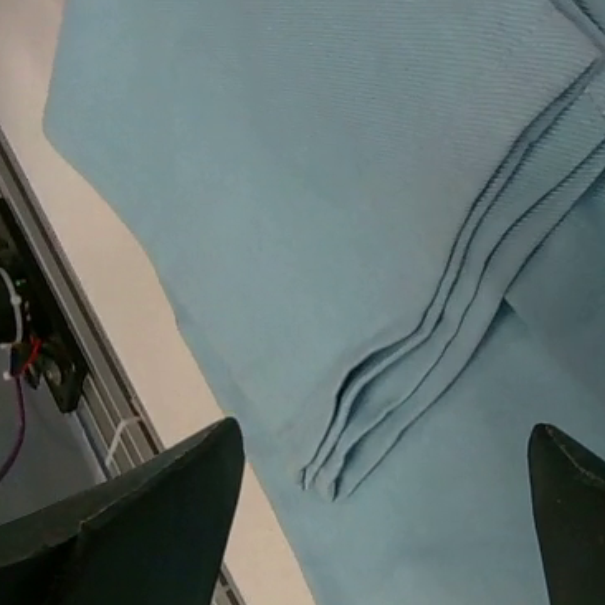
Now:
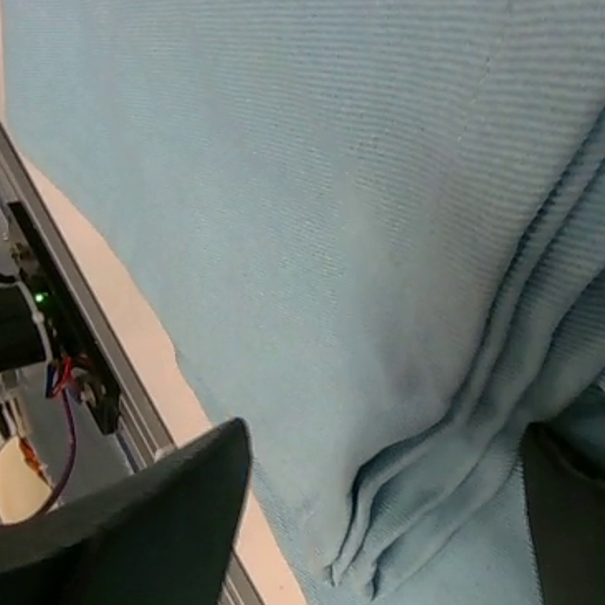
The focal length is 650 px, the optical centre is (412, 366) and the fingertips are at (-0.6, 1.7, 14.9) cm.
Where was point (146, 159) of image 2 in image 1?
[180, 160]
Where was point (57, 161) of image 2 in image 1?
[90, 159]
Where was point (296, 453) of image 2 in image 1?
[283, 387]
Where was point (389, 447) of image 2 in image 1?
[371, 355]
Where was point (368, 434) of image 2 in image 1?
[350, 355]
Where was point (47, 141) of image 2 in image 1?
[83, 142]
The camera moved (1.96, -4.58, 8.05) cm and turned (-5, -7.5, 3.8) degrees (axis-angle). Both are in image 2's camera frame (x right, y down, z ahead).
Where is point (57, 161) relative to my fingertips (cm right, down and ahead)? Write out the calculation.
Same point in image 1: (90, 159)
Lens distortion: small
Without the rotation = (90, 159) rotated by (5, 7.5, -3.8) degrees = (168, 127)
Shift in x = 168 - 57 = 111 px
Pixels from centre = 168 - 412 = -244 px
Depth = (focal length × move right - pixels from centre × move ahead) / shift = (650 × 1.96 - (-244) × 8.05) / 111 = (1274 - (-1964.2)) / 111 = 3238.2 / 111 = 29.2 cm
Right of the camera ≈ -16.2 cm
Down from the camera ≈ -9.3 cm
Offset = (right, down, depth) - fingertips = (-16.2, -9.3, 29.2) - (-0.6, 1.7, 14.9) = (-15.6, -11.0, 14.3) cm
Between the fingers? no
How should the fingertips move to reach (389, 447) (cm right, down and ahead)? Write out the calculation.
Same point in image 1: (371, 355)
Lens distortion: small
Without the rotation = (371, 355) rotated by (5, 7.5, -3.8) degrees = (454, 298)
Shift in y = 298 - 447 = -149 px
Pixels from centre = 298 - 366 = -68 px
Depth = (focal length × move down - pixels from centre × move ahead) / shift = (650 × (-4.58) - (-68) × 8.05) / (-149) = (-2977 - (-547.4)) / (-149) = -2429.6 / (-149) = 16.3 cm
Right of the camera = (x - centre x) × depth / focal length = (389 - 412) × 16.3 / 650 = -0.6 cm
Down from the camera = (y - centre y) × depth / focal length = (447 - 366) × 16.3 / 650 = 2.0 cm
Offset = (right, down, depth) - fingertips = (-0.6, 2.0, 16.3) - (-0.6, 1.7, 14.9) = (0.0, 0.3, 1.4) cm
Between the fingers? maybe
